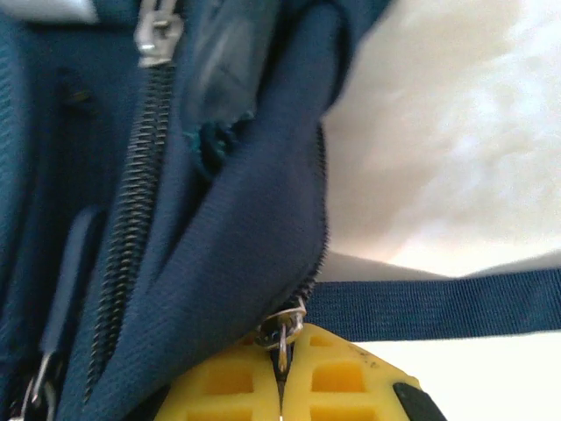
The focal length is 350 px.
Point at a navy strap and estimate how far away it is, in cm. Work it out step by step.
Location: (438, 306)
Endpoints: (433, 281), (436, 339)
Size in the image = sqrt((436 - 433)**2 + (339 - 281)**2) = 58 px
Real size ~ 2.4 cm
Distance from the camera = focal length * real size / size in the image = 350 * 2.4 / 58 = 14.5 cm
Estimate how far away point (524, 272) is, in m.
0.140
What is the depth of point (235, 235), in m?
0.074
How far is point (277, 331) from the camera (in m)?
0.082
